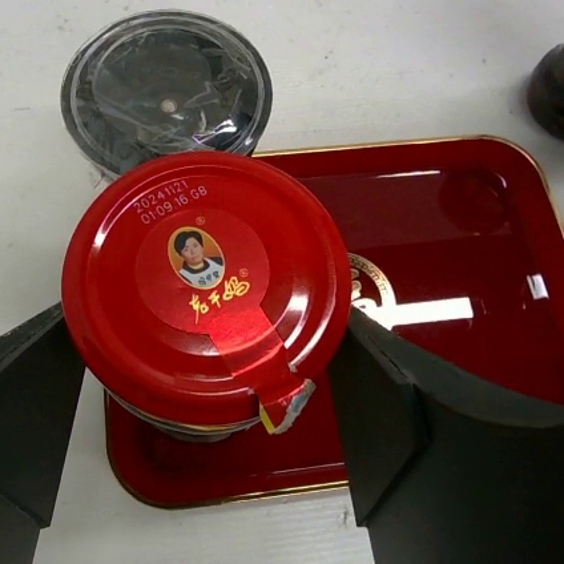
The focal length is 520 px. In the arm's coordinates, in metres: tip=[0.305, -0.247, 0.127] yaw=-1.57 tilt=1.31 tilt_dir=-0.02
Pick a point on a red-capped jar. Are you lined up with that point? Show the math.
Red-capped jar: at (206, 270)
Going straight down, the gripper lands at: (204, 309)
Offset right in the image ≈ -0.001 m
Offset up in the image ≈ -0.004 m
Image right, in the arm's axes = (cos(yaw), sin(yaw)) = (cos(-1.57), sin(-1.57)) = (0.001, -1.000)
Image up, in the arm's axes = (-sin(yaw), cos(yaw)) = (1.000, 0.001)
Move = offset right × image right + offset up × image up = -0.001 × (0.001, -1.000) + (-0.004) × (1.000, 0.001) = (-0.004, 0.001) m
Target = tip + move = (0.305, -0.247) + (-0.004, 0.001) = (0.301, -0.246) m
Length of the move = √((-0.004)² + 0.001²) = 0.004 m
Lined up (within 0.02 m)? 0.004 < 0.02, so yes
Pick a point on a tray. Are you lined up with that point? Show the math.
Tray: at (448, 221)
Going straight down, the gripper lands at: (204, 309)
Offset right in the image ≈ 0.139 m
Offset up in the image ≈ 0.087 m
Image right, in the arm's axes = (cos(yaw), sin(yaw)) = (cos(-1.57), sin(-1.57)) = (0.001, -1.000)
Image up, in the arm's axes = (-sin(yaw), cos(yaw)) = (1.000, 0.001)
Move = offset right × image right + offset up × image up = 0.139 × (0.001, -1.000) + 0.087 × (1.000, 0.001) = (0.087, -0.139) m
Target = tip + move = (0.305, -0.247) + (0.087, -0.139) = (0.392, -0.386) m
Length of the move = √(0.087² + (-0.139)²) = 0.164 m
Lined up (within 0.02 m)? 0.164 ≥ 0.02, so no
